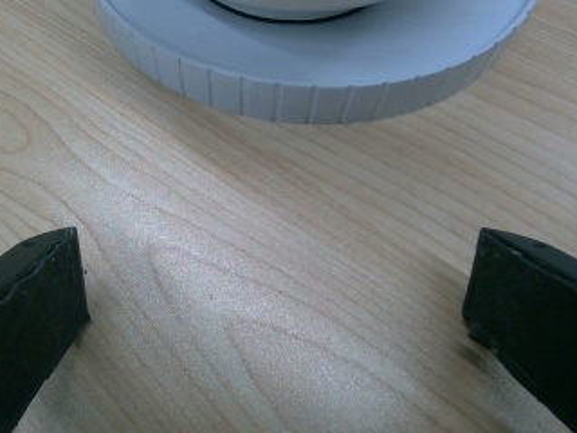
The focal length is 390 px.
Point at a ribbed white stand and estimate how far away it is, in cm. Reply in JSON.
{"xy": [363, 67], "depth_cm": 11.4}
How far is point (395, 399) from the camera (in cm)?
8.6
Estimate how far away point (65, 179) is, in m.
0.11
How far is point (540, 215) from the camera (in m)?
0.11
